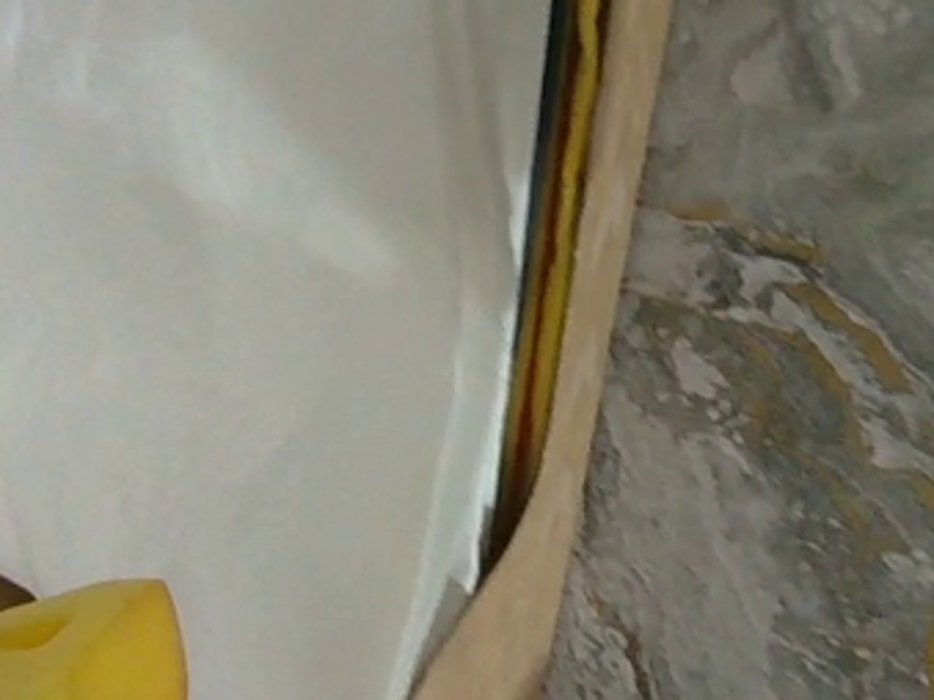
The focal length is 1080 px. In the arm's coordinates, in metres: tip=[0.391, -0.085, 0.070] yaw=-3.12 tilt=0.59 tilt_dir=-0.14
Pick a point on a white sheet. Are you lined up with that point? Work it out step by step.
White sheet: pixel (97, 56)
Where the gripper would land: (789, 377)
Gap right in the picture ≈ -0.059 m
Gap up in the picture ≈ 0.044 m
Picture right, in the arm's axes = (cos(yaw), sin(yaw)) = (cos(-3.12), sin(-3.12)) = (-1.000, -0.022)
Picture up, in the arm's axes = (-sin(yaw), cos(yaw)) = (0.022, -1.000)
Move = gap right * picture right + gap up * picture up = -0.059 * (-1.000, -0.022) + 0.044 * (0.022, -1.000) = (0.060, -0.043) m
Goal = tip + move = (0.391, -0.085) + (0.060, -0.043) = (0.451, -0.128) m
Length of the move = sqrt(0.060^2 + (-0.043)^2) = 0.074 m
Lined up (within 0.02 m)? 0.074 >= 0.02, so no
